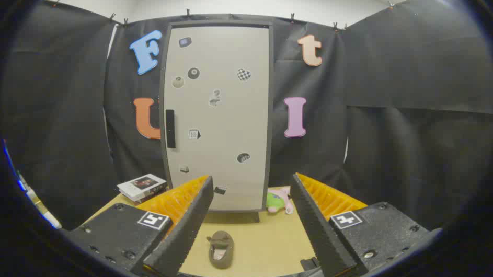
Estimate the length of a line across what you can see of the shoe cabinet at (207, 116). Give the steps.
Physical size ~ 35.8 cm
Edges: (164, 116), (268, 118)
Size in the image = sqrt((268 - 164)**2 + (118 - 116)**2) = 104 px
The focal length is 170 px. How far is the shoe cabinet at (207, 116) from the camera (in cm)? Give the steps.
Distance from the camera = focal length * physical size / size in the image = 170 * 35.8 / 104 = 58.5 cm
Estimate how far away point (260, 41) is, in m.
0.554
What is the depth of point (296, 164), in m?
1.207
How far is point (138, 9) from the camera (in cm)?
105.8
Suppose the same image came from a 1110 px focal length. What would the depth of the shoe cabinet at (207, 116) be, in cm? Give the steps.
Distance from the camera = focal length * physical size / size in the image = 1110 * 35.8 / 104 = 382.1 cm
